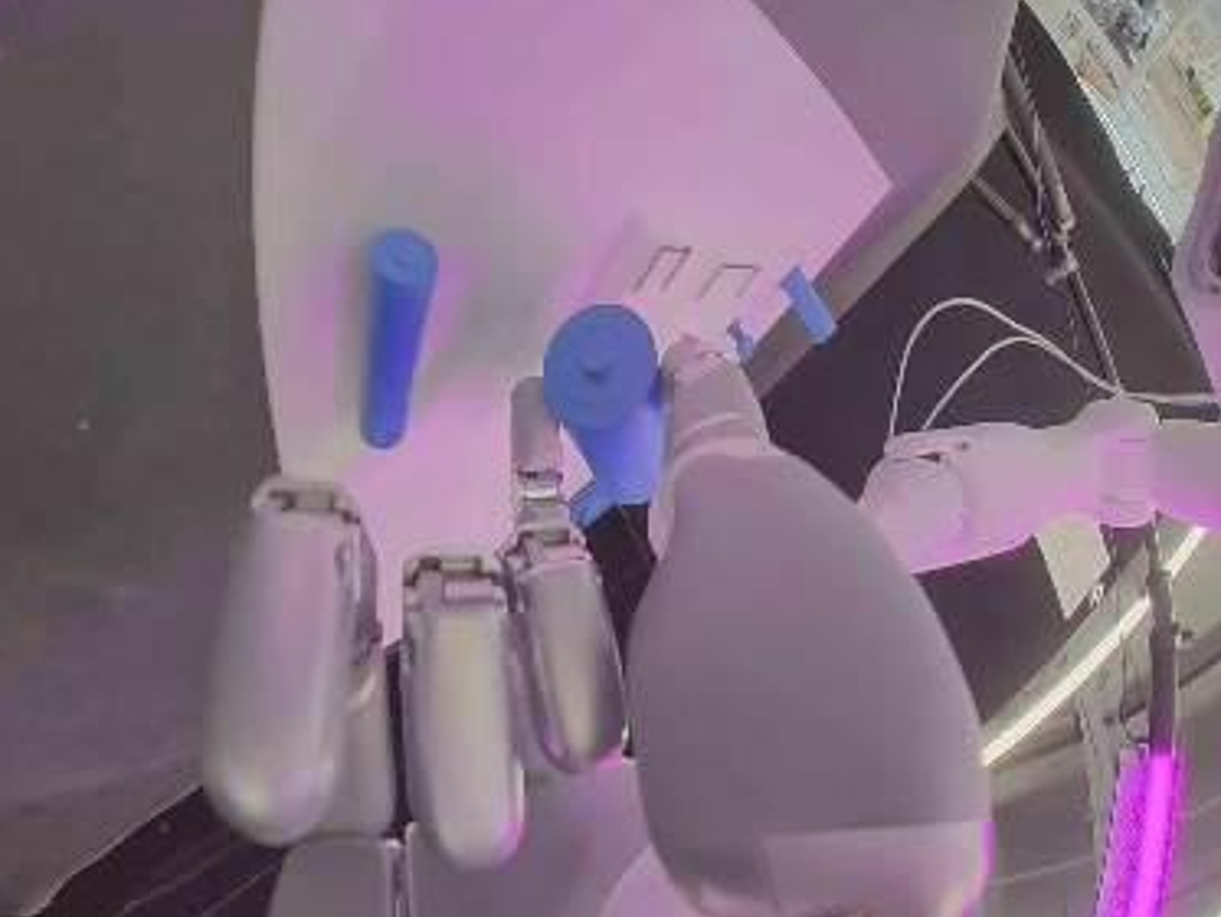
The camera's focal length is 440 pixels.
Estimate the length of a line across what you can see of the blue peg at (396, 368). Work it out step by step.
Real size ≈ 4.8 cm
Endpoints: (392, 448), (404, 232)
Apparent size = √((404 − 392)² + (448 − 232)²) = 216 px
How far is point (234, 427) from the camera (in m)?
0.09
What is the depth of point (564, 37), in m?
0.07
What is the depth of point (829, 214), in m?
0.24
